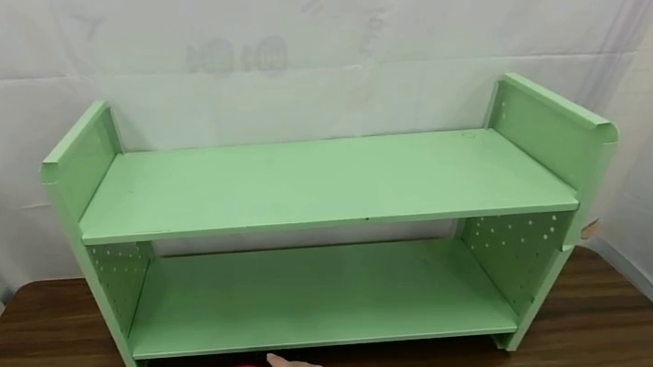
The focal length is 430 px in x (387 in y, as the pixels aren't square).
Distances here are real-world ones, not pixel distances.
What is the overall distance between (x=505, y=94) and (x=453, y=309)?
315 mm

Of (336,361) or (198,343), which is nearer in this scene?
(198,343)

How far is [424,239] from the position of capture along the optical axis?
2.377ft

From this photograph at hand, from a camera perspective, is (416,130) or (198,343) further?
(416,130)

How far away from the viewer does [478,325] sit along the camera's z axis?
0.570 meters

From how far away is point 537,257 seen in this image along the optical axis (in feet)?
1.774

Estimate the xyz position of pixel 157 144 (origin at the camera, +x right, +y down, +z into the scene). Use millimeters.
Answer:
(-220, -57, 540)

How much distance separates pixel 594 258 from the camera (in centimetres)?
79.0

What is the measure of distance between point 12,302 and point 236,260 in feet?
1.260

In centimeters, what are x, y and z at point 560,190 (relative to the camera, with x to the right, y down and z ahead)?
(23.2, 0.9, 46.9)

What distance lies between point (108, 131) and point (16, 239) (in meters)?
0.275

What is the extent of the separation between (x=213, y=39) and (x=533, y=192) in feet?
1.240

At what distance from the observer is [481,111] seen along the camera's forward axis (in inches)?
23.67

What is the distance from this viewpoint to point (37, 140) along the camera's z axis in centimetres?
50.5

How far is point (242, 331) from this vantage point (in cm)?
53.7

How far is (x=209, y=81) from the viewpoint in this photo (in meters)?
0.500

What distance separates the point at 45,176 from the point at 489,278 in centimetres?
57.9

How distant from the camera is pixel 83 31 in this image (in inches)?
17.26

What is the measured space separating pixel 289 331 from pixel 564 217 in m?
0.347

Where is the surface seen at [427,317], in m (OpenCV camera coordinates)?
(0.131, 0.196, 0.579)

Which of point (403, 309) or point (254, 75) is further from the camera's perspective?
point (403, 309)
